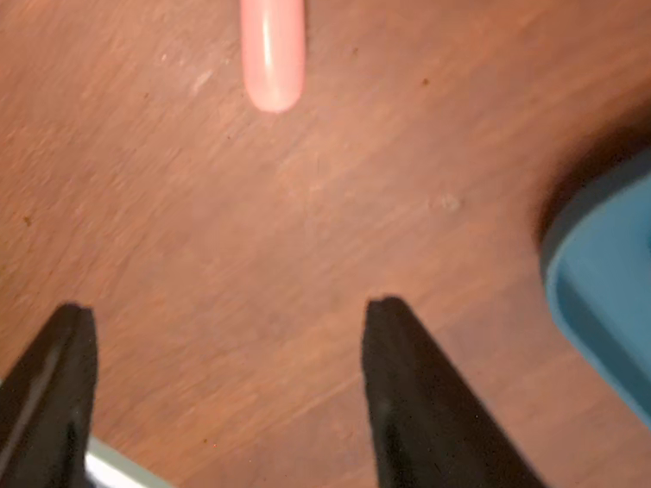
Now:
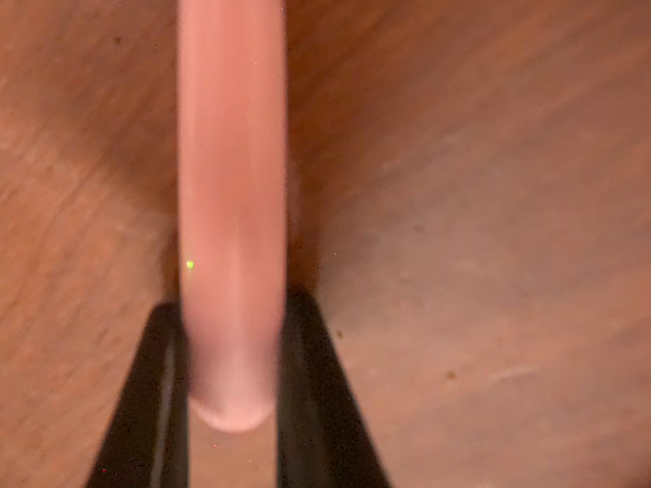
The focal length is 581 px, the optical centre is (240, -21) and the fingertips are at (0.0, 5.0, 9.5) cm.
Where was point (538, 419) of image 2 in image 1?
[480, 117]
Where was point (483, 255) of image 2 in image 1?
out of view
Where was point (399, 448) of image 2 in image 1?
[391, 164]
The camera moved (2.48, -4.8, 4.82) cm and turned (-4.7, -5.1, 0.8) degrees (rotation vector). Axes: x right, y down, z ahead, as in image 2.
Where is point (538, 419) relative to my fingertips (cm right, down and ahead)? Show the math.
In image 1: (480, 117)
Lens distortion: small
Corrected for the turn = (480, 117) rotated by (4.7, 5.1, -0.8) degrees = (540, 68)
Parallax in y = 68 − 419 = -351 px
Pixels from centre = 68 − (-21) = 89 px
Depth = (focal length × move down − pixels from centre × move ahead) ÷ parallax = (581 × (-4.8) − 89 × 4.82) ÷ (-351) = (-2788.8 − 428.98) ÷ (-351) = -3217.78 ÷ (-351) = 9.2 cm
Right of the camera ≈ 4.7 cm
Down from the camera ≈ 6.5 cm
Offset = (right, down, depth) − fingertips = (4.7, 6.5, 9.2) − (0.0, 5.0, 9.5) = (4.7, 1.5, -0.3) cm
If I closed now, would that point be between the fingertips? maybe
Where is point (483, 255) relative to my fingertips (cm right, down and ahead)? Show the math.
In image 1: out of view, so can't triangulate
Depth by eye ≈ 7.7 cm
Right of the camera ≈ 3.3 cm
Down from the camera ≈ 3.4 cm
Offset = (right, down, depth) − fingertips = (3.3, 3.4, 7.7) − (0.0, 5.0, 9.5) = (3.3, -1.6, -1.8) cm
If I closed now, would that point be between the fingertips? no
